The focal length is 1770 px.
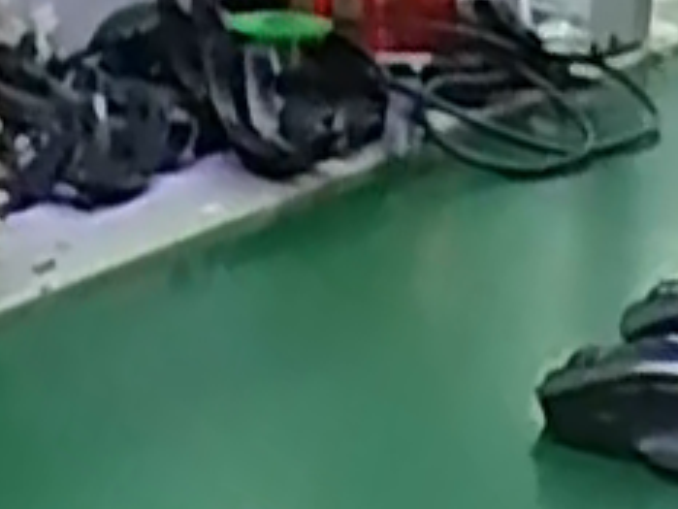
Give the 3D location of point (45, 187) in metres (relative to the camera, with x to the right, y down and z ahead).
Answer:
(-0.170, -0.039, 1.040)

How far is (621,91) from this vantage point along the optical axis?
4.165 ft

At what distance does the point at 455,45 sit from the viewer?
4.254 feet

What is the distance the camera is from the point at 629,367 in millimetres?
685

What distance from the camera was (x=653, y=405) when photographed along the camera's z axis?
0.666 metres

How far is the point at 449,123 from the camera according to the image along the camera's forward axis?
1.121m

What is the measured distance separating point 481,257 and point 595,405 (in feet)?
1.463

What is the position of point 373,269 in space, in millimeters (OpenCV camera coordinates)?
(22, 9, 1106)

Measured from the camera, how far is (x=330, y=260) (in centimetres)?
109.2

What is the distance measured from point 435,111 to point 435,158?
0.031m

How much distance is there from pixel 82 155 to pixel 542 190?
0.285 m

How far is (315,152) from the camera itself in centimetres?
105.7

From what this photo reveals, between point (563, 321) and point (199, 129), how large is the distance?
0.265m

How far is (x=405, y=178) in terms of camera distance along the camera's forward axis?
1107mm

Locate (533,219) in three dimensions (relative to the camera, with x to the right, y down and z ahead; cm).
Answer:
(12.3, -2.2, 111.5)

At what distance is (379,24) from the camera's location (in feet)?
4.269
